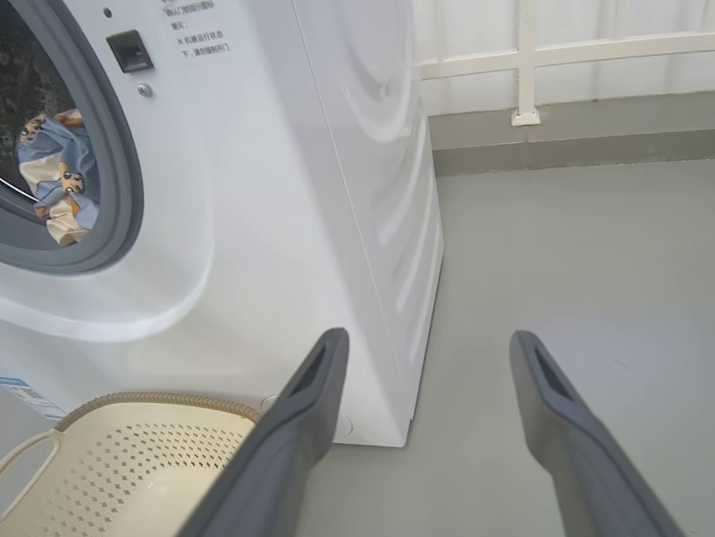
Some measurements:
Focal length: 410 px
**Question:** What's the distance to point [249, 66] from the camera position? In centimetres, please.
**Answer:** 22.6 cm, roughly.

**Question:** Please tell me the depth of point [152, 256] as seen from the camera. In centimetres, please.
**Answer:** Around 37.2 cm.

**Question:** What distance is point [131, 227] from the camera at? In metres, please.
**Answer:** Maybe 0.358 m.

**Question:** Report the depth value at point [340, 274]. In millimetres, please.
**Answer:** Looks like 307 mm.

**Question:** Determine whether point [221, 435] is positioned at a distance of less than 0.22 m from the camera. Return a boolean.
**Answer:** False

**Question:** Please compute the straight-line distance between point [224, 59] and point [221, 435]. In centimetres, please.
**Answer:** That's roughly 39.8 cm.

